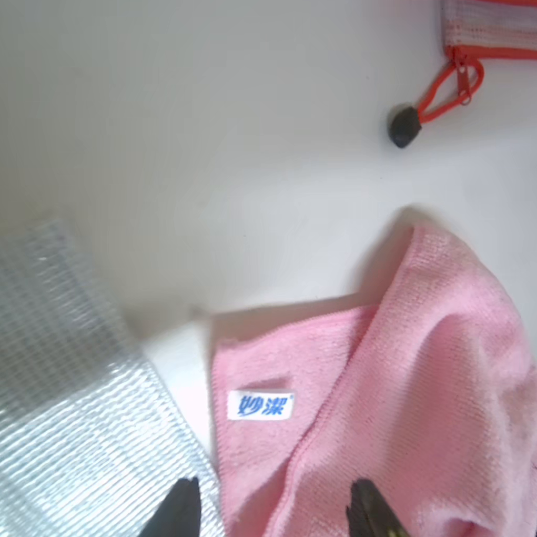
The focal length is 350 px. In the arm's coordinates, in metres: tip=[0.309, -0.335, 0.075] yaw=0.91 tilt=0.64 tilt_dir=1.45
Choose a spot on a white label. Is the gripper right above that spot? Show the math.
White label: at (260, 405)
Spot straight below the gripper: (199, 410)
Gap right in the image ≈ 0.025 m
Gap up in the image ≈ -0.002 m
Image right, in the arm's axes = (cos(yaw), sin(yaw)) = (cos(0.91), sin(0.91)) = (0.614, 0.790)
Image up, in the arm's axes = (-sin(yaw), cos(yaw)) = (-0.790, 0.614)
Move = gap right · image right + gap up · image up = 0.025 · (0.614, 0.790) + (-0.002) · (-0.790, 0.614) = (0.017, 0.019) m
Target = tip + move = (0.309, -0.335) + (0.017, 0.019) = (0.326, -0.316) m
Distance to move = √(0.017² + 0.019²) = 0.025 m
Lined up (within 0.02 m)? 0.025 ≥ 0.02, so no
